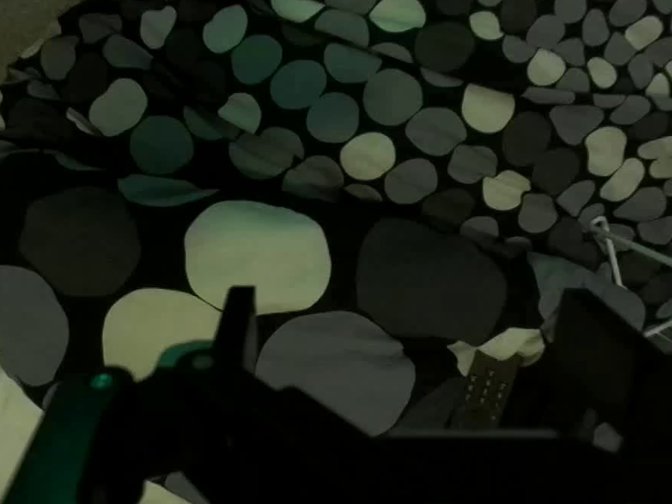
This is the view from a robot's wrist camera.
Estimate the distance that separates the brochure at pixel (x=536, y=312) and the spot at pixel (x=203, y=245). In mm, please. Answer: Not visible
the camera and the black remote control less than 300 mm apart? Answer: No
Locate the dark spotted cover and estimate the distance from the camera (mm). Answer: (x=334, y=366), 405 mm
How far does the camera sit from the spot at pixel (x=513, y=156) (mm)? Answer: ~481 mm
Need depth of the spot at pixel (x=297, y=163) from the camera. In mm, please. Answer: ~444 mm
